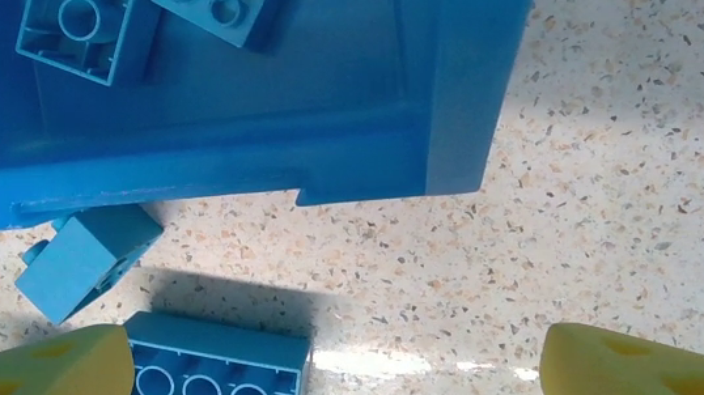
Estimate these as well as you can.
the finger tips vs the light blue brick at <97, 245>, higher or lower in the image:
lower
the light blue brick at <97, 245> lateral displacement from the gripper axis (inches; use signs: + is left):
+2.8
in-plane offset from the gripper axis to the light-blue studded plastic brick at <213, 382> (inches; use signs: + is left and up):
+1.5, -2.5
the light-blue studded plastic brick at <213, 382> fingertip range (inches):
3.4
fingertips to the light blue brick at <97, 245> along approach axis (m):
0.056
